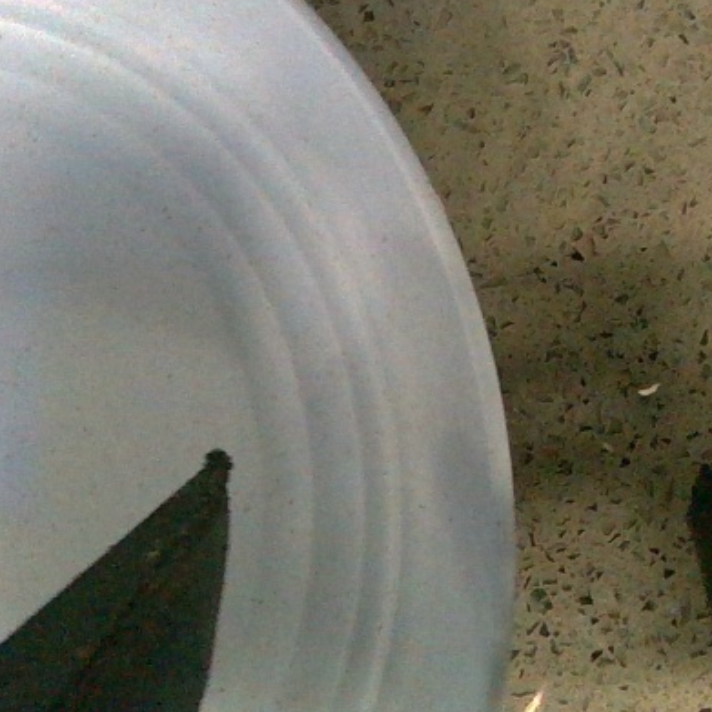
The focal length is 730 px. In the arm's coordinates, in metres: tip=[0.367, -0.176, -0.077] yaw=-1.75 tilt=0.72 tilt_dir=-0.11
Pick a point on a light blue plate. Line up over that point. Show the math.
Light blue plate: pixel (86, 243)
Going straight down, the gripper lands at: (452, 486)
Offset right in the image ≈ -0.060 m
Offset up in the image ≈ 0.038 m
Image right, in the arm's axes = (cos(yaw), sin(yaw)) = (cos(-1.75), sin(-1.75)) = (-0.178, -0.984)
Image up, in the arm's axes = (-sin(yaw), cos(yaw)) = (0.984, -0.178)
Move = offset right × image right + offset up × image up = -0.060 × (-0.178, -0.984) + 0.038 × (0.984, -0.178) = (0.048, 0.052) m
New position = tip + move = (0.367, -0.176) + (0.048, 0.052) = (0.415, -0.124) m
Distance to move = √(0.048² + 0.052²) = 0.071 m
Lined up before the move (within 0.02 m)? 0.071 ≥ 0.02, so no
